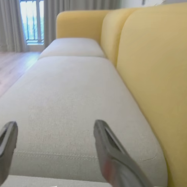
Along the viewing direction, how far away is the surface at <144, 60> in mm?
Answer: Approx. 832 mm.
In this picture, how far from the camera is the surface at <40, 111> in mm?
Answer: Approx. 579 mm.
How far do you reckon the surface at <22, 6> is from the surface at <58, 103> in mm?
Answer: Approx. 3266 mm.
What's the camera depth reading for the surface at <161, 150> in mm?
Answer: Approx. 523 mm.
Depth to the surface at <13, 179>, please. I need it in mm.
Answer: Approx. 334 mm.
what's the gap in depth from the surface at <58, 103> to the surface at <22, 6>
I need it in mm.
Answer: Approx. 2636 mm.
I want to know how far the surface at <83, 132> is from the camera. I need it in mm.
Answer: Approx. 506 mm.
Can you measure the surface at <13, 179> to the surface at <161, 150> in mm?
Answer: Approx. 377 mm.
